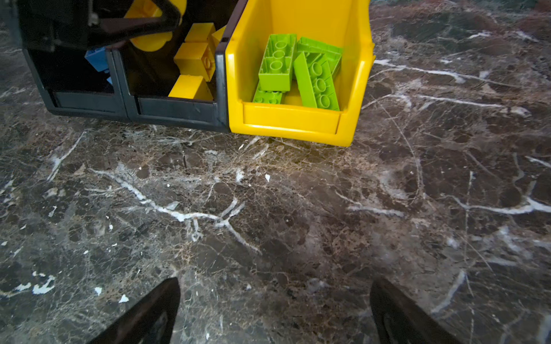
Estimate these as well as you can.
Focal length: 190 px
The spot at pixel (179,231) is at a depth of 18.9 cm.
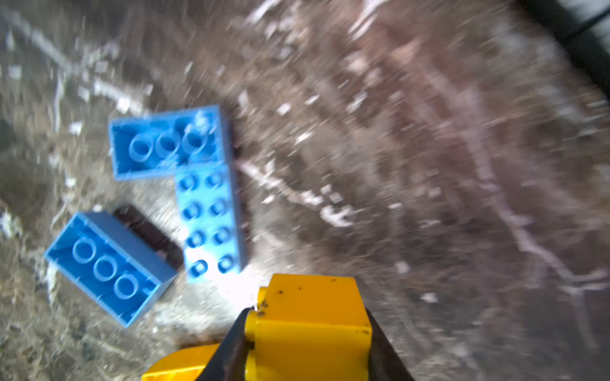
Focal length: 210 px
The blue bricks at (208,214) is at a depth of 13.1 cm.
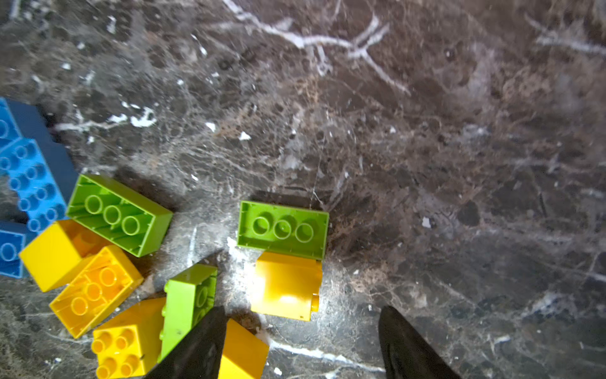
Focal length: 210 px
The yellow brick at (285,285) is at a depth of 13.3 cm.
